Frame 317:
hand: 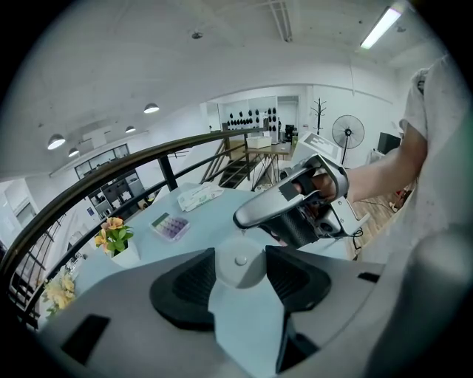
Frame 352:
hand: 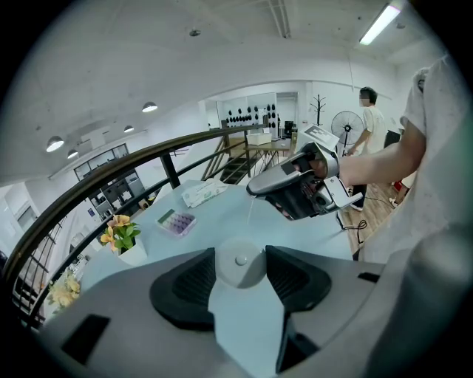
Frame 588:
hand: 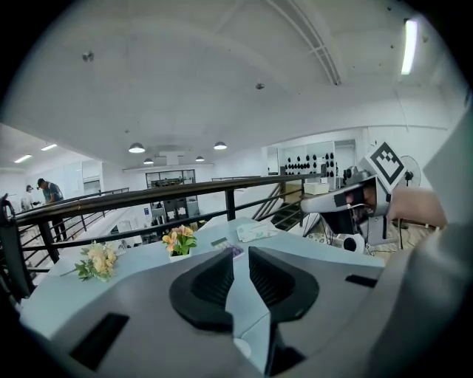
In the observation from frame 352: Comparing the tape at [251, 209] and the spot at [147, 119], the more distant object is the spot at [147, 119].
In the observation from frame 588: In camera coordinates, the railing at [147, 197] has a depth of 0.50 m.
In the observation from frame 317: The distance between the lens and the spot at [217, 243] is 0.29 m.
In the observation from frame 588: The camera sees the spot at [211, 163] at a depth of 6.48 m.
